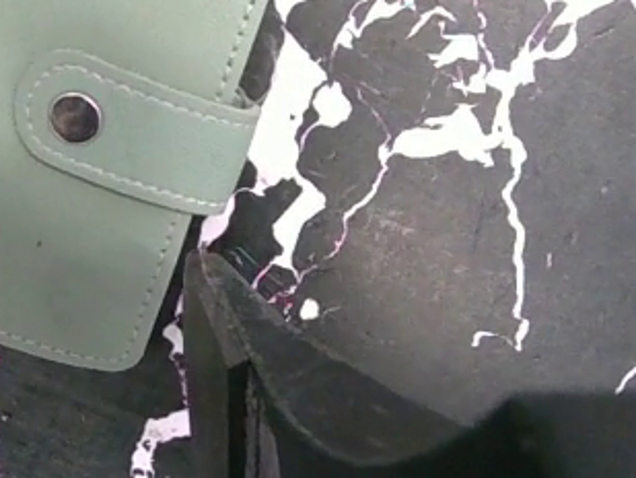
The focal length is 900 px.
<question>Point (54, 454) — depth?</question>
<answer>Maybe 199 millimetres.</answer>
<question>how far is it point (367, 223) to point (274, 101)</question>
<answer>That's roughly 31 millimetres.</answer>
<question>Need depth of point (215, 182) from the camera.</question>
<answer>165 millimetres or so.</answer>
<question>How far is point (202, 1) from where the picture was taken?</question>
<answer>Its depth is about 152 millimetres.</answer>
